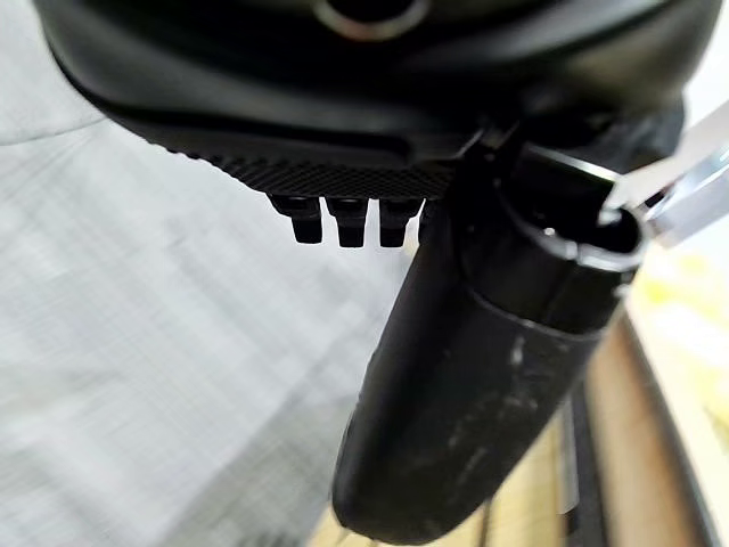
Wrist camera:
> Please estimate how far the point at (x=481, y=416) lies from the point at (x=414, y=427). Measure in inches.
0.6 in.
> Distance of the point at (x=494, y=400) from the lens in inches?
2.5 in.
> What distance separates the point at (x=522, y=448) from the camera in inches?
2.9 in.
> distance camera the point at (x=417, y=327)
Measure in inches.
2.6 in.
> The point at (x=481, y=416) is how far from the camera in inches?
2.6 in.
